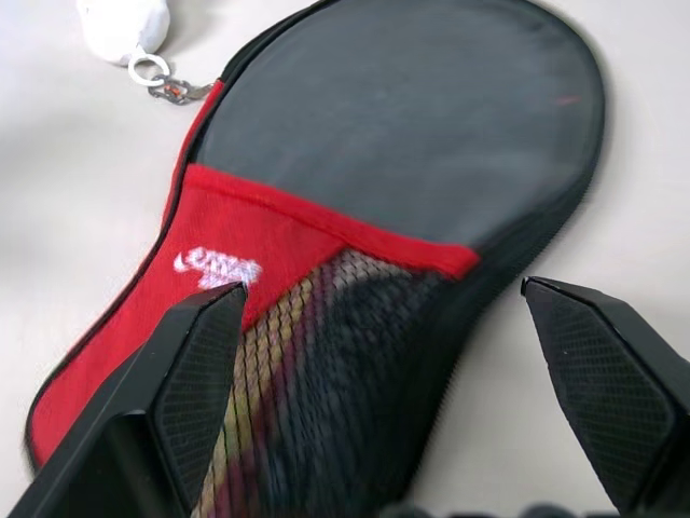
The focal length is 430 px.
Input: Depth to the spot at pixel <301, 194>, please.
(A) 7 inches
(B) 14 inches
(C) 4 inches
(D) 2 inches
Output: A
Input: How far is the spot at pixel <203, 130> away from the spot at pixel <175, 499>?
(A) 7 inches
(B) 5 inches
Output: A
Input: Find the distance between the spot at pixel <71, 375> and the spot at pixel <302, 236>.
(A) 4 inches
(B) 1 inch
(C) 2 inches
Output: A
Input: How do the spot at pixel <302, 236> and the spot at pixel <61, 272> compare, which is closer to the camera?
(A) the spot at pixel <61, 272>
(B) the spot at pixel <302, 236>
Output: B
